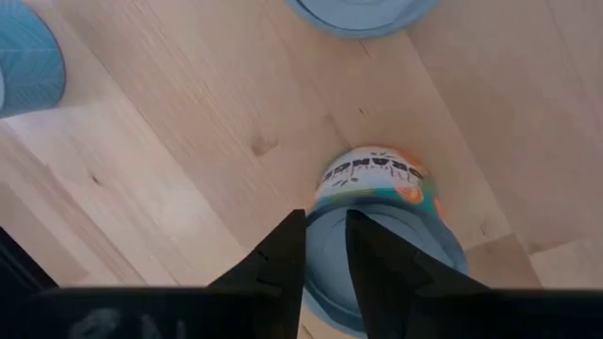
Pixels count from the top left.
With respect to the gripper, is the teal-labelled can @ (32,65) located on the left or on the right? left
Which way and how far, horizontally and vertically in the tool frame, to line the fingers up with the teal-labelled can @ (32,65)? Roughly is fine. left by 15 cm / up by 5 cm
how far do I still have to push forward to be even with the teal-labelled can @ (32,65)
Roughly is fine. 7 cm
